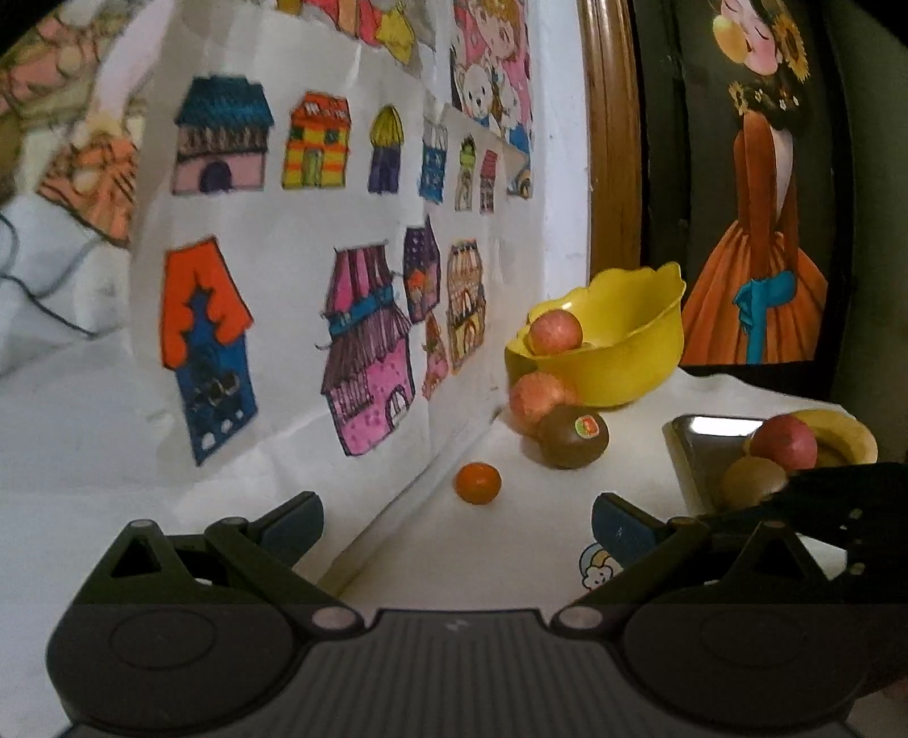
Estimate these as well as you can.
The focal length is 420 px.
- Getting the small orange fruit at pixel (477, 482) to the round red apple at pixel (783, 439) means moving it which way on screen, right or left?
- right
- Which way along the image's horizontal axis does the sticker at pixel (225, 118) need to go to meet the round red apple at pixel (783, 439)? Reply with left or right.
- right
- In terms of width, is the small orange fruit at pixel (477, 482) smaller than 20 mm? Answer yes or no.
- no
- Tell me whether the small orange fruit at pixel (477, 482) needs to go down or up in the image to reach the sticker at pixel (225, 118).
- up
- The sticker at pixel (225, 118) is staying where it is; to get the small orange fruit at pixel (477, 482) there, must it go farther from the camera or closer to it?
- closer
